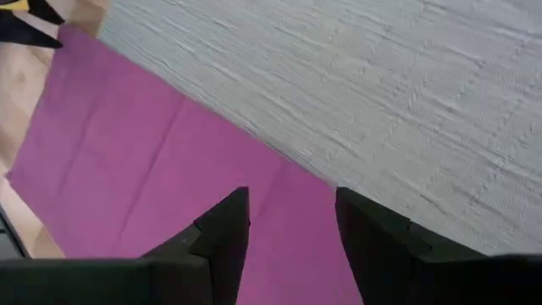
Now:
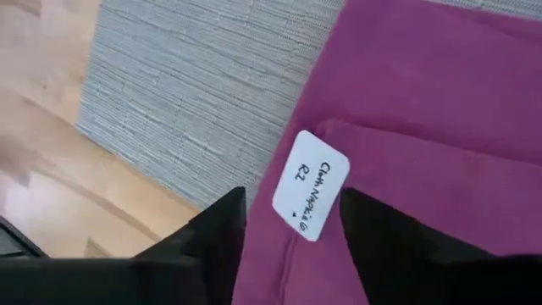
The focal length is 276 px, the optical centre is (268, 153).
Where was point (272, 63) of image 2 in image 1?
[158, 134]
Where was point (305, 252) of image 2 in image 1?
hidden
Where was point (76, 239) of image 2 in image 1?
[38, 222]
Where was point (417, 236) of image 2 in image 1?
on the gripper
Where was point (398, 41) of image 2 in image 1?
[213, 137]
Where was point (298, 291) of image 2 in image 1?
hidden
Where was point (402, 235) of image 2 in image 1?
on the gripper
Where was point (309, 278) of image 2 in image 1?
hidden
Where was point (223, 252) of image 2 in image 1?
on the gripper
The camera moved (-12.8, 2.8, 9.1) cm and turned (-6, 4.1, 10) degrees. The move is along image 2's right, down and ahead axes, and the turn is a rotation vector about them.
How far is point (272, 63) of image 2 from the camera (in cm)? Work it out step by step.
Same point in image 1: (158, 134)
Lens distortion: small
Corrected for the turn = (158, 134) rotated by (6, -4.1, -10) degrees = (129, 126)
Parallax in x = 129 - 272 = -143 px
Pixels from centre = 129 - 268 = -139 px
Depth = (focal length × move right - pixels from centre × move ahead) / parallax = (276 × (-12.8) - (-139) × 9.1) / (-143) = (-3532.8 - (-1264.9)) / (-143) = -2267.9 / (-143) = 15.9 cm
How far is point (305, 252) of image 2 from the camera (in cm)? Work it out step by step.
Same point in image 1: hidden, so can't triangulate
Depth ≈ 16.1 cm
